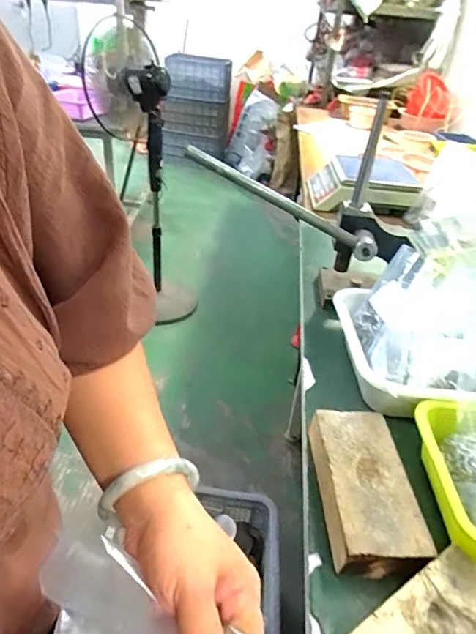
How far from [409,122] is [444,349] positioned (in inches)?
75.70

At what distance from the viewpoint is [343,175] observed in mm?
1250

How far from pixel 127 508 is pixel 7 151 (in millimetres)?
211

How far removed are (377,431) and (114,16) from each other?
77.91 inches

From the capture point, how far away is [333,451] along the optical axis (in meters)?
0.504

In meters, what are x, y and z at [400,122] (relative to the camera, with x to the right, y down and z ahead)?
(0.865, -1.032, 2.347)

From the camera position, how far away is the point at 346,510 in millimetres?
444

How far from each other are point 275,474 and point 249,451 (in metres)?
0.149

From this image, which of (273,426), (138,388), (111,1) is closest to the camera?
(138,388)

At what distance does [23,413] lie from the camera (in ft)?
0.658

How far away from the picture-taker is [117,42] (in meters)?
1.840

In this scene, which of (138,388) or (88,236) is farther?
(138,388)

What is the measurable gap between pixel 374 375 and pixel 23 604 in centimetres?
43.0

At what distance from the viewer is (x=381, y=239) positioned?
30.99 inches

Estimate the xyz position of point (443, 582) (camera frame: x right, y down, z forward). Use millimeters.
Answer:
(185, 239, 397)

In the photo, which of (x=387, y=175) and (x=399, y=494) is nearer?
(x=399, y=494)

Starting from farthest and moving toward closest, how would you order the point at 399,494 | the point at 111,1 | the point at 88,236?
the point at 111,1, the point at 399,494, the point at 88,236

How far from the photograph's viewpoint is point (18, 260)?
21.5 centimetres

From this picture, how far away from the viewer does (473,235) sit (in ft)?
2.790

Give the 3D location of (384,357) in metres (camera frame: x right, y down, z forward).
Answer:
(0.195, 0.054, 0.591)

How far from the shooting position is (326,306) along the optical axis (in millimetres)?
826

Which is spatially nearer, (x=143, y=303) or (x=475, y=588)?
(x=143, y=303)

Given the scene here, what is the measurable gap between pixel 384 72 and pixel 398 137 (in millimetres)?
744
